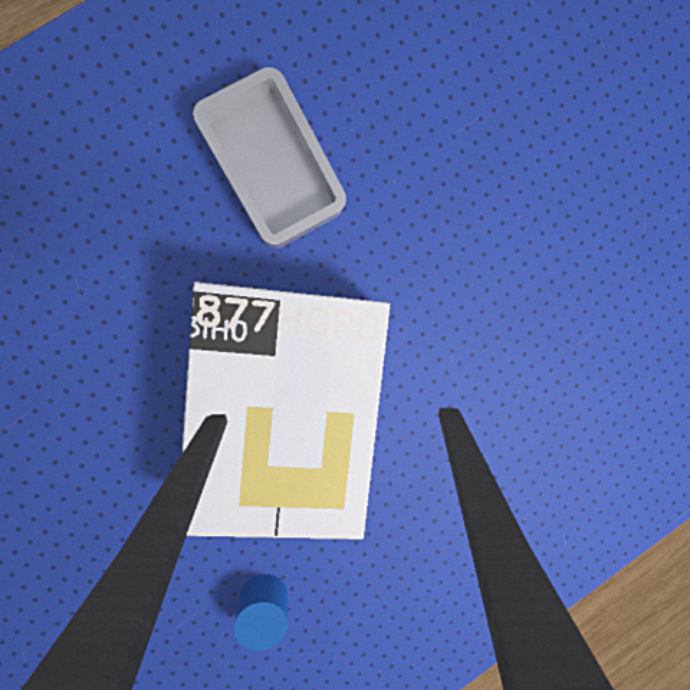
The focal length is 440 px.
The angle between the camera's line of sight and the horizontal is 80°.
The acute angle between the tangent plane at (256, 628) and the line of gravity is 90°.
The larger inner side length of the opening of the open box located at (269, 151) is 7.4 cm.
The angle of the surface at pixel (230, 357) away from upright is 90°.
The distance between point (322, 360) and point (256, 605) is 16.3 cm.
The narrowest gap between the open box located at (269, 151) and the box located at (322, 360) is 2.6 cm.
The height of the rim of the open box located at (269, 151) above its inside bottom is 1.7 cm.
